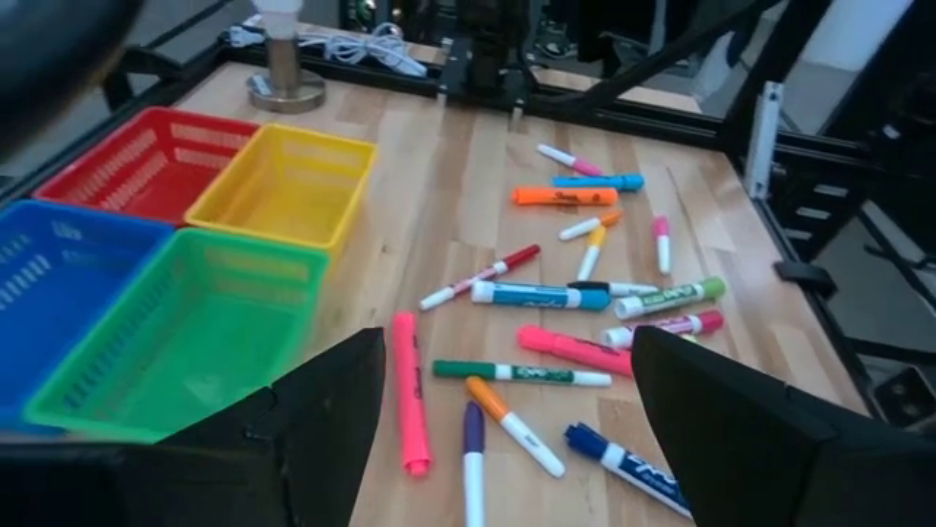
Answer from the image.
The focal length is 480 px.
How far in the gripper's pointing direction does the blue cap near (x=473, y=429) lie beyond the fingertips?
Options: 6.3 inches | 4.3 inches
6.3 inches
What is the distance that the fingertips are from the red marker near (x=502, y=265)?
Options: 6.4 inches | 3.2 inches | 25.5 inches | 12.7 inches
12.7 inches
How far away from the fingertips is the blue marker near (x=528, y=294)?
Options: 6.1 inches | 11.7 inches
11.7 inches
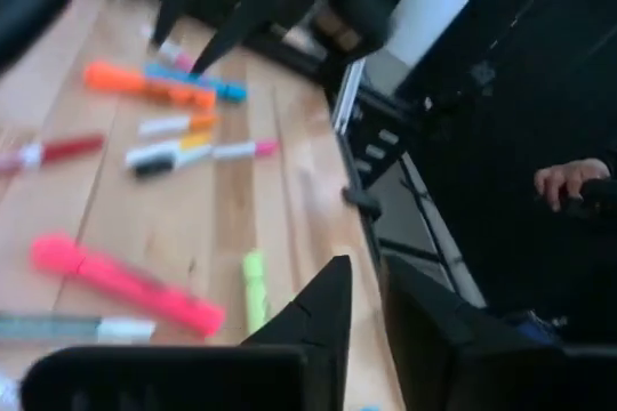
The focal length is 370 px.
How far in the gripper's pointing direction does the pink highlighter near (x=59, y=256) lie beyond the fingertips?
Options: 3.9 inches | 2.6 inches
3.9 inches
What is the distance that the fingertips are from the green marker?
Options: 4.0 inches | 16.7 inches | 34.2 inches | 8.2 inches
8.2 inches
